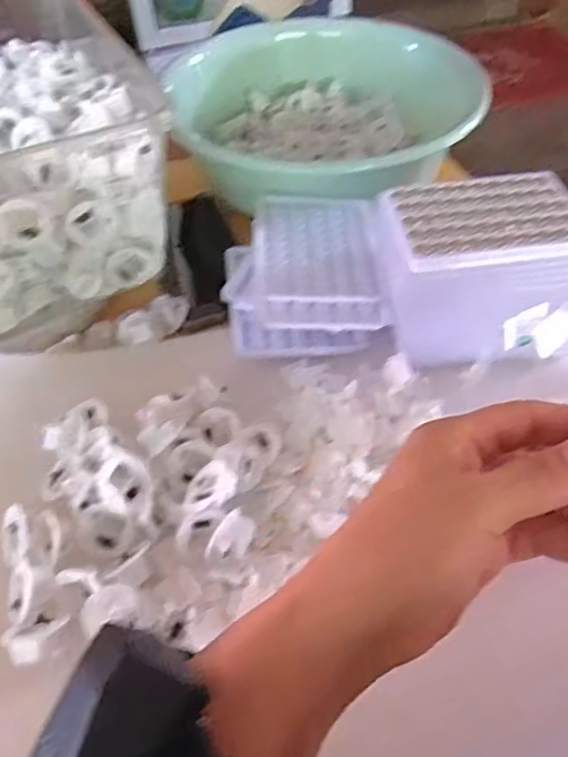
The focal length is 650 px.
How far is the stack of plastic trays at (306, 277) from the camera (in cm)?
50.7
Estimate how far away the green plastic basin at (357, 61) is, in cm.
64.7
